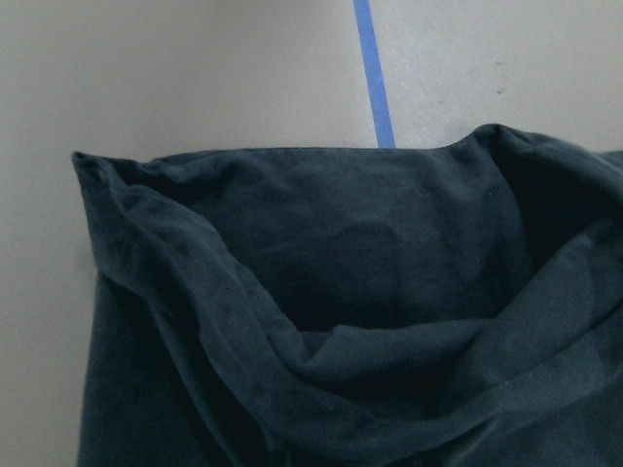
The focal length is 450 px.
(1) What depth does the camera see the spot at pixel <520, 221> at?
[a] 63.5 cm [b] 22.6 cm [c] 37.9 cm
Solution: b
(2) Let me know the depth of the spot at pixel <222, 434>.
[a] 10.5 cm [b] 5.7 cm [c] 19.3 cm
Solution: c
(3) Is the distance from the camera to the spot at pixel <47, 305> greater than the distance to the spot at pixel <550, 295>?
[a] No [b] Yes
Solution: b
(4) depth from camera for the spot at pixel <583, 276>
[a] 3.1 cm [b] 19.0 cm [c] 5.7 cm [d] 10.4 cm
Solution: b
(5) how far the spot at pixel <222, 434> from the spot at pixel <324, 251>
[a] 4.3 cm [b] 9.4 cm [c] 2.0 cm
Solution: b
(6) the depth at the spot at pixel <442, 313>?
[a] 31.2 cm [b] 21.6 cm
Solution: b
